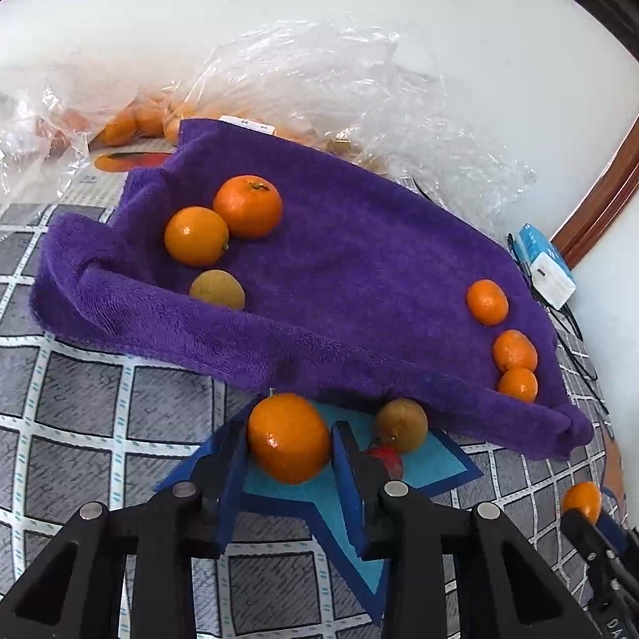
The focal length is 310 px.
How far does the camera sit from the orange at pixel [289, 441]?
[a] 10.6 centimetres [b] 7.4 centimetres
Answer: a
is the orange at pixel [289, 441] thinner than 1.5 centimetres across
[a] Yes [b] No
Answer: b
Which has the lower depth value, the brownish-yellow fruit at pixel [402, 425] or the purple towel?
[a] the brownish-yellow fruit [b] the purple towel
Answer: a
